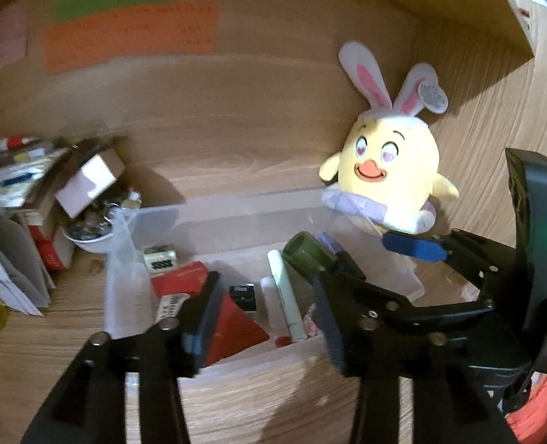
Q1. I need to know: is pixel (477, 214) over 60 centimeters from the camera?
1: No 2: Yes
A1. 1

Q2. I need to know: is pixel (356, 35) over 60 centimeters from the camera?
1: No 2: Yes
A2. 1

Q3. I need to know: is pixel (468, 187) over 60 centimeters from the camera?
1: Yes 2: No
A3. 2

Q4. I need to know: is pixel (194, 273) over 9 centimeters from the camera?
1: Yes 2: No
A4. 1

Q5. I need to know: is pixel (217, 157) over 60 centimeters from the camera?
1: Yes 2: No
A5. 2

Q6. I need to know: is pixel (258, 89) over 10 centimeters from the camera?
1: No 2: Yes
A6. 2

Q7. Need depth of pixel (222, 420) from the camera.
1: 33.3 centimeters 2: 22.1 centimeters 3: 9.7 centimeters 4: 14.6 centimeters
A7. 4

